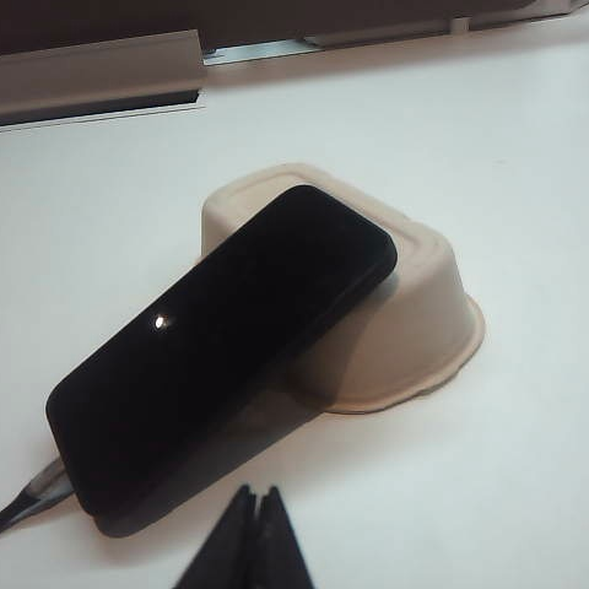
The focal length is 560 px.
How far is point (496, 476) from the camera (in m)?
0.228
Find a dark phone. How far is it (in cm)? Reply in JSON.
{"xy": [178, 371], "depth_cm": 23.8}
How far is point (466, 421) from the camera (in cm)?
25.1
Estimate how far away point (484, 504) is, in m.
0.219
